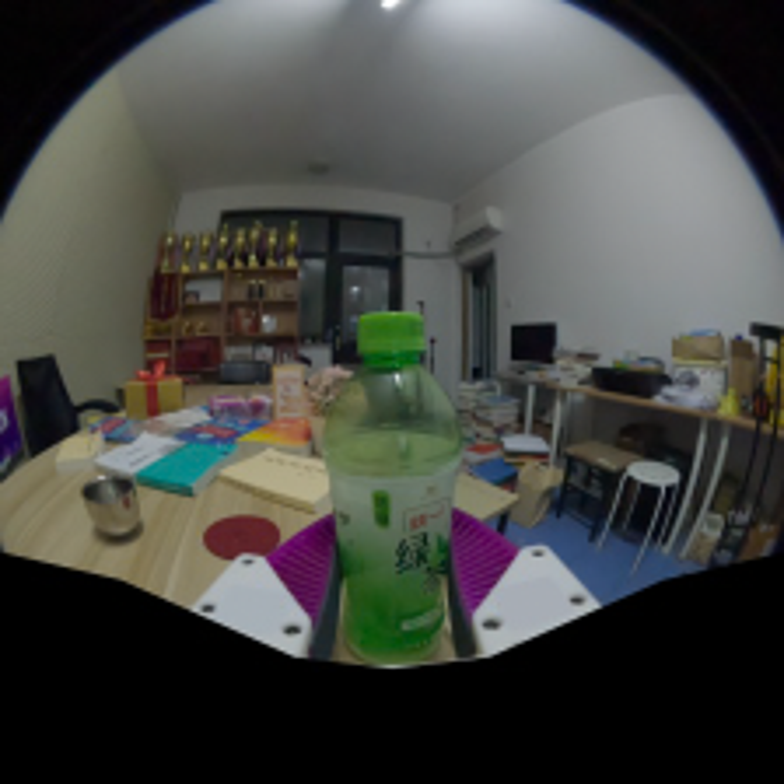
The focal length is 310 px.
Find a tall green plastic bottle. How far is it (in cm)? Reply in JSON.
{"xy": [393, 446], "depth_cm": 9.7}
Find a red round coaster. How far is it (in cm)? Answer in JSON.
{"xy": [229, 537], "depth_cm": 26.2}
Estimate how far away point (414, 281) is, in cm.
374.2
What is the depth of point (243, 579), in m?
0.077
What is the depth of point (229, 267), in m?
2.784
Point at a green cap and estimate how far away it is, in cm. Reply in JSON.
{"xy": [379, 334], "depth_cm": 10.4}
